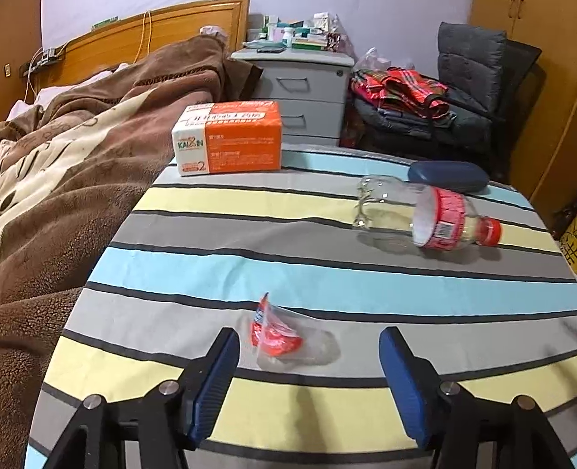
the small crumpled wrapper at (285, 337) compared to the orange box at (227, 139), nearer: small crumpled wrapper
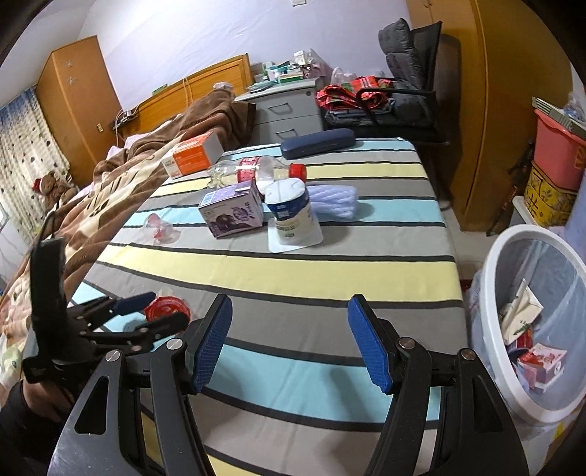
the pale blue cloth at (336, 201) compared to the spot at pixel (293, 209), nearer: spot at pixel (293, 209)
